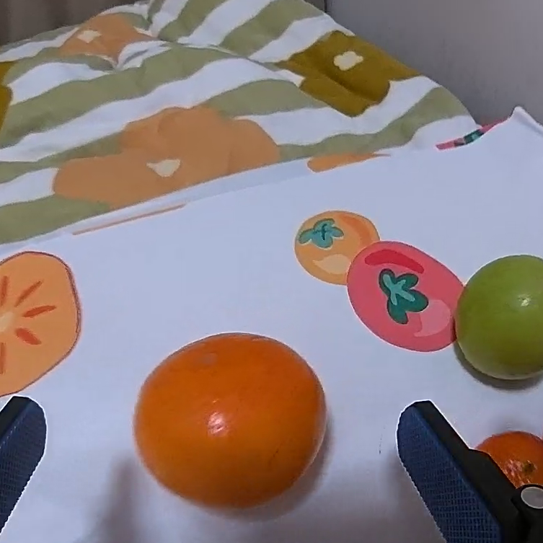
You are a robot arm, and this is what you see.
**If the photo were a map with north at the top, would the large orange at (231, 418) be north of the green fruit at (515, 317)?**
no

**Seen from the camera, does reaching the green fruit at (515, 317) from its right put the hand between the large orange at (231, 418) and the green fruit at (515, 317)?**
no

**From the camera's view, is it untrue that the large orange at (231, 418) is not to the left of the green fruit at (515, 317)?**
yes

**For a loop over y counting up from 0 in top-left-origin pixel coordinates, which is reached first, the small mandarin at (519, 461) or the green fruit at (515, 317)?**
the green fruit

